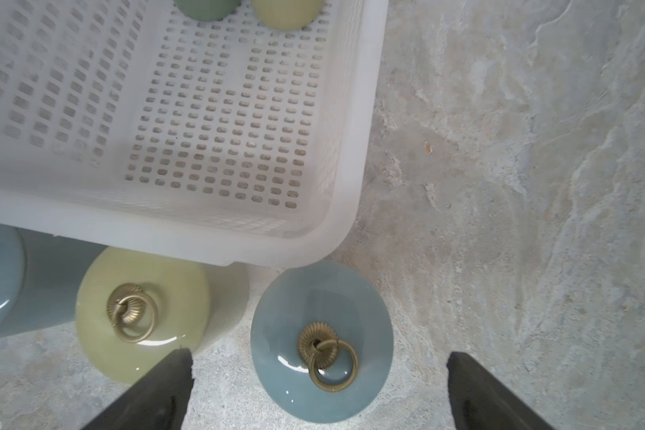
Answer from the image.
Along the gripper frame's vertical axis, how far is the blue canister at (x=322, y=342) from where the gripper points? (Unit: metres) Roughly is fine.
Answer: down by 0.03
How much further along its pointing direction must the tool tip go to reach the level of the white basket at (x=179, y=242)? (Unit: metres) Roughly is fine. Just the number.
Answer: 0.06
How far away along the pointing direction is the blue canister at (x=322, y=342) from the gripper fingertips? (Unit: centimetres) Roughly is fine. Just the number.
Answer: 3
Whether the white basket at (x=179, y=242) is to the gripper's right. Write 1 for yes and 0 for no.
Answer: 0
